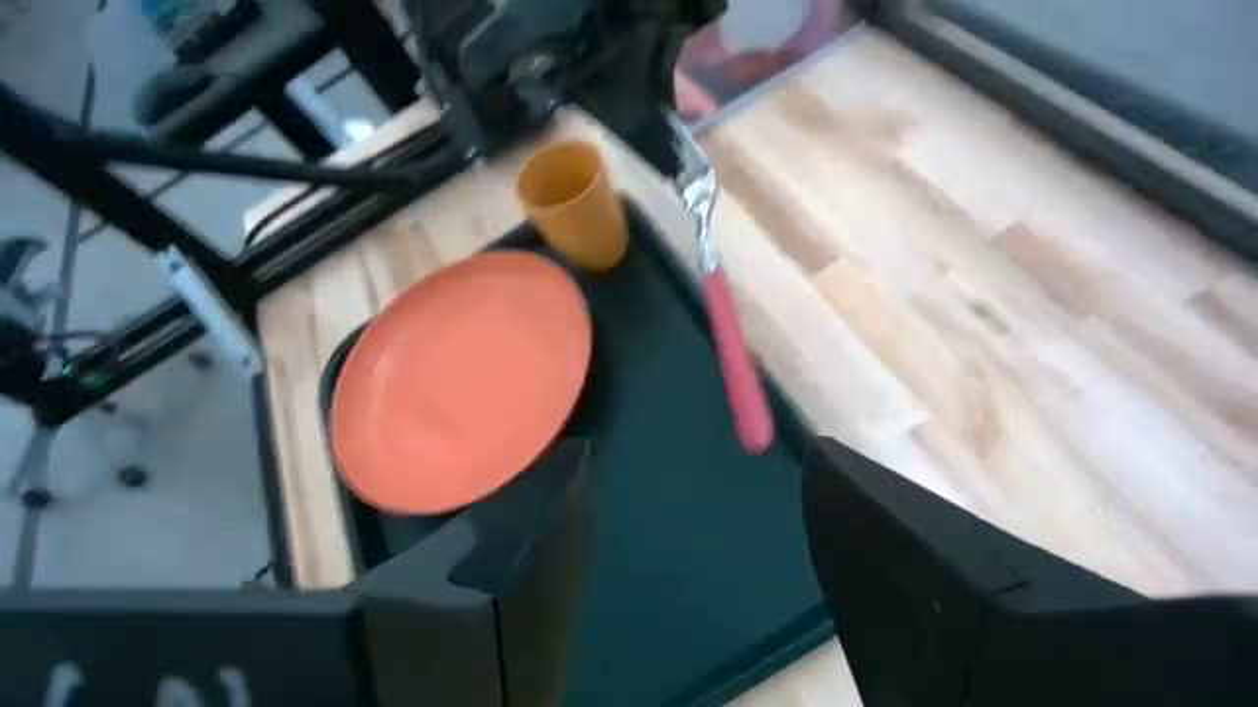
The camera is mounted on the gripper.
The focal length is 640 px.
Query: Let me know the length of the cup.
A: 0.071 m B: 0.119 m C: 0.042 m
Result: B
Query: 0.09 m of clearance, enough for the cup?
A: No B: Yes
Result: B
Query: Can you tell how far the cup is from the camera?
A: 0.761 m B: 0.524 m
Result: B
